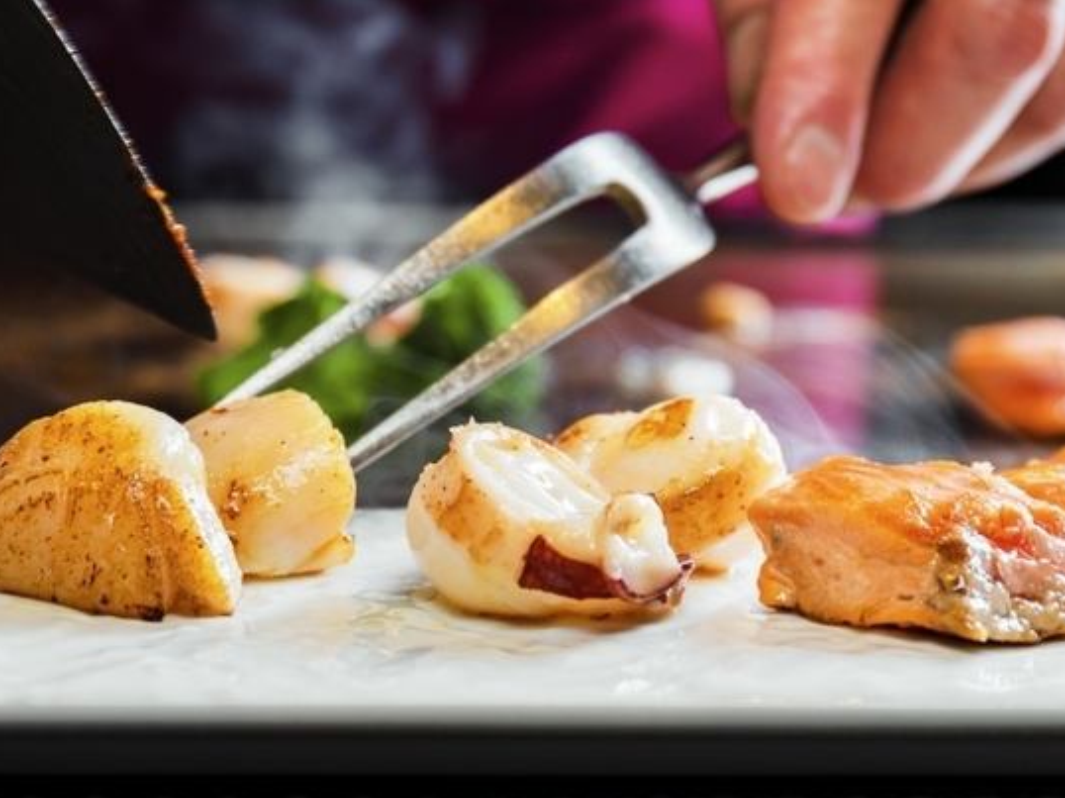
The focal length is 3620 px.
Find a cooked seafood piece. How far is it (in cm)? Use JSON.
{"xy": [927, 551], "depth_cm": 50.2}
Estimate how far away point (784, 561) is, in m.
0.52
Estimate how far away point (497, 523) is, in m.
0.51
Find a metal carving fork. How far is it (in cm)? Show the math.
Position in the image: (559, 307)
Edges: (222, 402), (745, 151)
Apparent size = √((745 − 222)² + (402 − 151)²) = 580 px
True size ≈ 9.8 cm
Distance = focal length × true size / apparent size = 3620 × 9.8 / 580 = 61.2 cm
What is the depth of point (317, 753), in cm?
47.4
